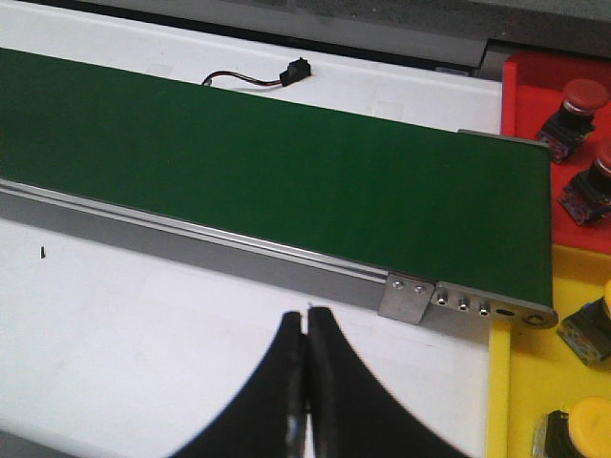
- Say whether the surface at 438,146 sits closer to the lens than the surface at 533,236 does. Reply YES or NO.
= NO
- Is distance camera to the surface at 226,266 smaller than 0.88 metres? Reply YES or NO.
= YES
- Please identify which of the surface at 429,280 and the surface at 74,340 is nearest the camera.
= surface at 429,280
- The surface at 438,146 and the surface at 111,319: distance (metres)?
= 0.308
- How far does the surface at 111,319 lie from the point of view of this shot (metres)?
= 0.389
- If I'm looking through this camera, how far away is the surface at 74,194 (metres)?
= 0.376
